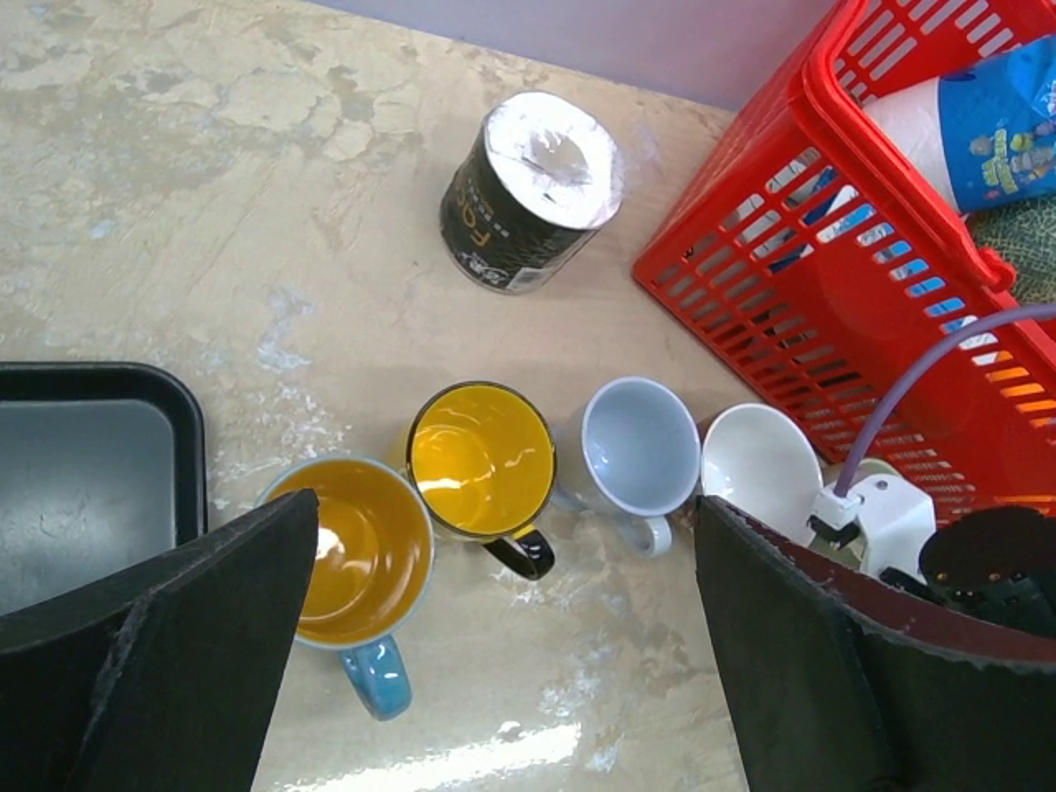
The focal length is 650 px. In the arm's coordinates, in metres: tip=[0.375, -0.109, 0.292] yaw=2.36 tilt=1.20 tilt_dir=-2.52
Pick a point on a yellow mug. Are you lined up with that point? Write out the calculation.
Yellow mug: pixel (474, 452)
Spot straight below the gripper: (352, 568)
Error right in the picture ≈ 0.078 m
Error up in the picture ≈ 0.079 m
Picture right, in the arm's axes = (cos(yaw), sin(yaw)) = (cos(2.36), sin(2.36)) = (-0.710, 0.704)
Picture up, in the arm's axes = (-sin(yaw), cos(yaw)) = (-0.704, -0.710)
Move = error right × picture right + error up × picture up = 0.078 × (-0.710, 0.704) + 0.079 × (-0.704, -0.710) = (-0.111, -0.001) m
New position = tip + move = (0.375, -0.109) + (-0.111, -0.001) = (0.264, -0.110) m
Distance to move = √((-0.111)² + (-0.001)²) = 0.111 m
Lined up (within 0.02 m)? 0.111 ≥ 0.02, so no
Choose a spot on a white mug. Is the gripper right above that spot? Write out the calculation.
White mug: pixel (629, 446)
Spot straight below the gripper: (352, 568)
Error right in the picture ≈ 0.180 m
Error up in the picture ≈ 0.087 m
Picture right, in the arm's axes = (cos(yaw), sin(yaw)) = (cos(2.36), sin(2.36)) = (-0.710, 0.704)
Picture up, in the arm's axes = (-sin(yaw), cos(yaw)) = (-0.704, -0.710)
Move = error right × picture right + error up × picture up = 0.180 × (-0.710, 0.704) + 0.087 × (-0.704, -0.710) = (-0.189, 0.065) m
New position = tip + move = (0.375, -0.109) + (-0.189, 0.065) = (0.186, -0.044) m
Distance to move = √((-0.189)² + 0.065²) = 0.200 m
Lined up (within 0.02 m)? 0.200 ≥ 0.02, so no
